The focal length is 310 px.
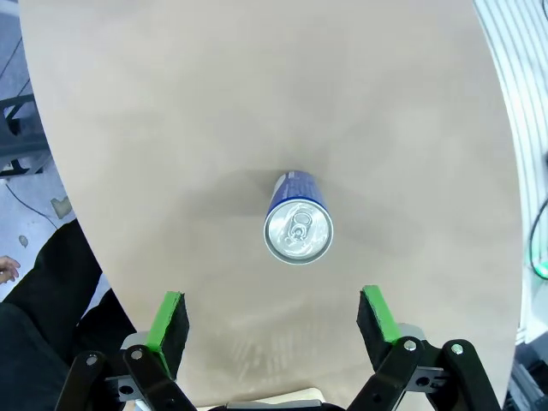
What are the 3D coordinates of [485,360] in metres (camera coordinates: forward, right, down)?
(0.414, 0.381, 0.268)

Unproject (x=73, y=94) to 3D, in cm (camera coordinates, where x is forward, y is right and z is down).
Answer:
(33.2, -26.4, -15.4)

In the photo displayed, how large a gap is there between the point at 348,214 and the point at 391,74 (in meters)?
0.170

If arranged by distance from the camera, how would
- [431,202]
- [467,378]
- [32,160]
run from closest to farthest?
[467,378]
[431,202]
[32,160]

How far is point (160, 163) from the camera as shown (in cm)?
35.2

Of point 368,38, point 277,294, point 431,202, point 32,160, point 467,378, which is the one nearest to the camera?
point 467,378

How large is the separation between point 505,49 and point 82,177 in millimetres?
726

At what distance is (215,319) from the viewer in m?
0.409

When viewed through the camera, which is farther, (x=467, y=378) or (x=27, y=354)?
(x=27, y=354)

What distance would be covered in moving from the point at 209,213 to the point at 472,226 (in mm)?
339

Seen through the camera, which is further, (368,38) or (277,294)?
(277,294)

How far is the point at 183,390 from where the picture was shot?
1.500 feet

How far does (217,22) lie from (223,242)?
10.31 inches

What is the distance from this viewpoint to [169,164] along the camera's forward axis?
1.155ft

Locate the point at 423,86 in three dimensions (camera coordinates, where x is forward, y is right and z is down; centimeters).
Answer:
(30.9, 17.4, -14.4)

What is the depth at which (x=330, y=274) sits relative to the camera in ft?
1.245

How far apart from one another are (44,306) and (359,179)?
67.1 centimetres

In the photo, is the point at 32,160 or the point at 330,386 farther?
the point at 32,160

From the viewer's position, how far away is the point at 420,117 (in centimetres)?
31.9

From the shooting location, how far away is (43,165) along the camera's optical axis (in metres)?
1.206

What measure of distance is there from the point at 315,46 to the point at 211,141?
0.158 metres

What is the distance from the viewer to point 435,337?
1.317 ft

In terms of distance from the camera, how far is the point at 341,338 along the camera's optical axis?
407mm
